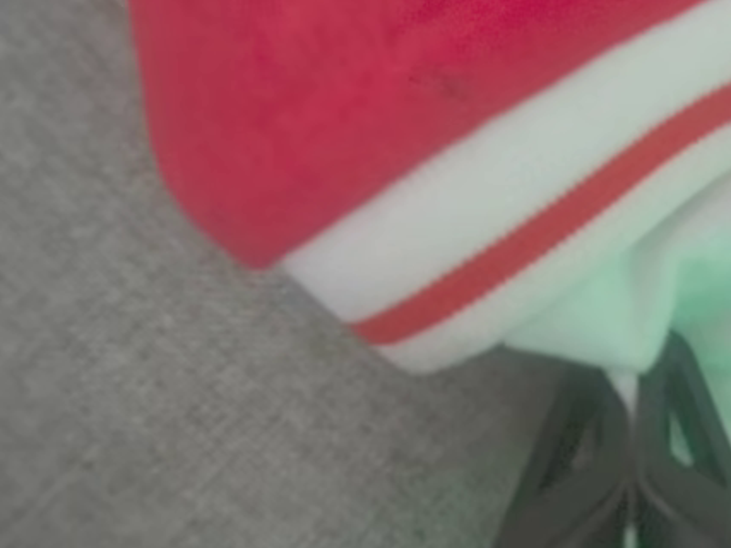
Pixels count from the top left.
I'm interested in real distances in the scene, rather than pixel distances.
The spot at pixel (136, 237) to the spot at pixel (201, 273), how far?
roughly 0.8cm
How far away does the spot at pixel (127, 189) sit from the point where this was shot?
10.1cm.
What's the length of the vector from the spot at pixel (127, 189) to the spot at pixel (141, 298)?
Roughly 1.2cm in a straight line.
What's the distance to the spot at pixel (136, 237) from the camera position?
Looks like 10.2cm.
